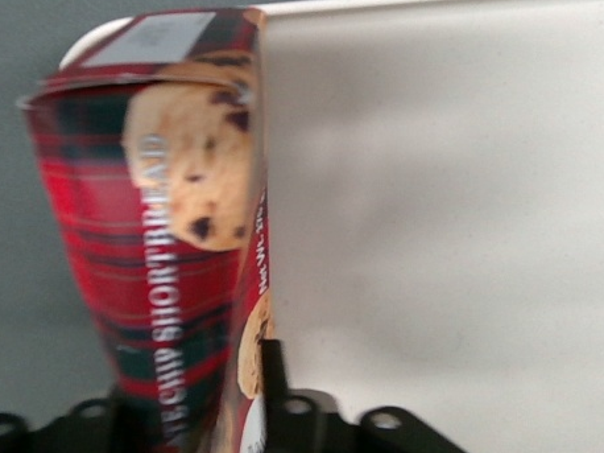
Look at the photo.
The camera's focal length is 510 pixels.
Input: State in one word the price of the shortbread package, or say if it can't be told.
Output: Unknown
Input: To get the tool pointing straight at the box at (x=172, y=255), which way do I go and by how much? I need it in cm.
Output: 0.1 cm left and 5.2 cm up
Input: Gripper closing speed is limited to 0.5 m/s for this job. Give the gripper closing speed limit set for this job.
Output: 0.5 m/s
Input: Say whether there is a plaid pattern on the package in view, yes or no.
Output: Yes, there is.
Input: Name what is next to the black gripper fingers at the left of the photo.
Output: The red plaid shortbread box
